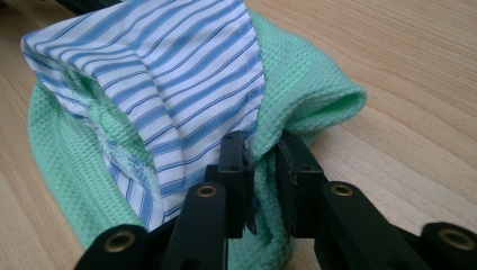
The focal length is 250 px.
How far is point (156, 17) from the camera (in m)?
0.114
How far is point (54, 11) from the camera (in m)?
0.179
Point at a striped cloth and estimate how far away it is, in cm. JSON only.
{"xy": [165, 53], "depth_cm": 11.6}
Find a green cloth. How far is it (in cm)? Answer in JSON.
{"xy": [313, 98], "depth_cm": 8.6}
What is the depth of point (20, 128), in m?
0.136
